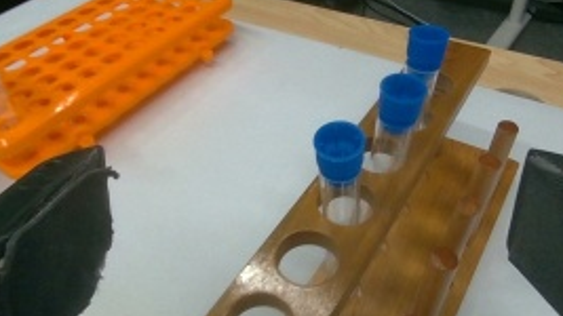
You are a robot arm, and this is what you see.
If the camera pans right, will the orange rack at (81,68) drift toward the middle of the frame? No.
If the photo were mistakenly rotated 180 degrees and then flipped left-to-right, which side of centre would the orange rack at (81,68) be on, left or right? Left.
